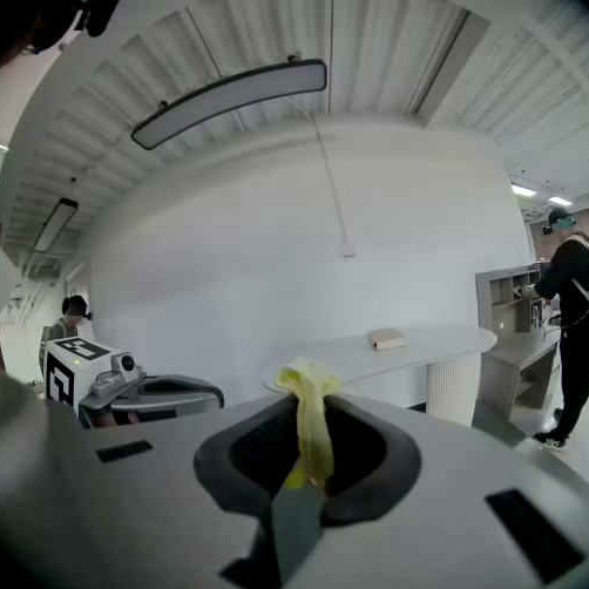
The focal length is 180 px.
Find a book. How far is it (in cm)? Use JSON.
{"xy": [387, 338], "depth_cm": 86.3}
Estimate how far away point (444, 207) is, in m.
1.086
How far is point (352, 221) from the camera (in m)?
1.125
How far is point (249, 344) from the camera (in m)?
1.201
